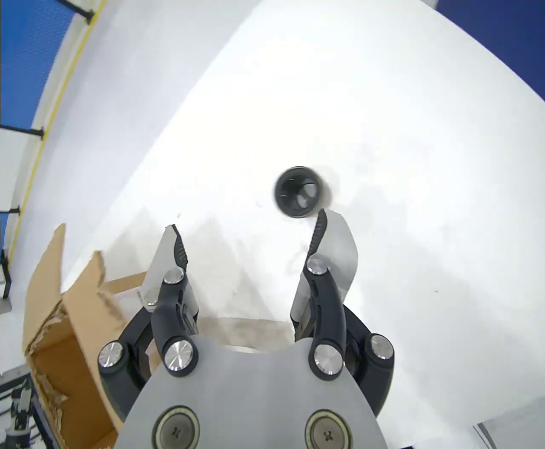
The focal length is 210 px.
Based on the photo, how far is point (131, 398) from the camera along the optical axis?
0.059 metres

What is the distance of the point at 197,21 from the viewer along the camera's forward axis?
3.876ft

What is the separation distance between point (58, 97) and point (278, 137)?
3051 mm

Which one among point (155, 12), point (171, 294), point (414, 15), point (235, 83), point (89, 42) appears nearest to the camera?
point (171, 294)

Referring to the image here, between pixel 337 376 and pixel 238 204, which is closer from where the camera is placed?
pixel 337 376

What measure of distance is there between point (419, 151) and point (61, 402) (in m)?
0.715

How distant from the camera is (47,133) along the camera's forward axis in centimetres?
217.5

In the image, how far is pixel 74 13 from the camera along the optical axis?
1644 millimetres

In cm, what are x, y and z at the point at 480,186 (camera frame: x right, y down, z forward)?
(22.6, -3.5, 19.0)

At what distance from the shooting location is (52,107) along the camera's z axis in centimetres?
211.9

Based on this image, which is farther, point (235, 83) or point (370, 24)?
point (235, 83)

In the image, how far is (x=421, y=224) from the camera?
21.5cm

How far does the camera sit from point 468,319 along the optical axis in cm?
19.5

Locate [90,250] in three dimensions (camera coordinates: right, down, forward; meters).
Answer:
(-0.431, 0.077, 0.511)

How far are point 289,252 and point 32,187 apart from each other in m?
3.602

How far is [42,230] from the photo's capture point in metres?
2.306

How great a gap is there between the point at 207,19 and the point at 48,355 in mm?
1667

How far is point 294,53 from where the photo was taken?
0.271 metres

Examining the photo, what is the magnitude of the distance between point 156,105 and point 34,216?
8.051ft

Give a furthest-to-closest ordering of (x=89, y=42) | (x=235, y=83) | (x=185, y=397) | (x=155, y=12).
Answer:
(x=89, y=42) > (x=155, y=12) > (x=235, y=83) > (x=185, y=397)

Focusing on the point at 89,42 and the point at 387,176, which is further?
the point at 89,42

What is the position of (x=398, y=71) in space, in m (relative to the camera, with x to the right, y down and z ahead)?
(0.160, -0.173, 0.219)

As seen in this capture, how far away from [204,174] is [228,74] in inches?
6.45
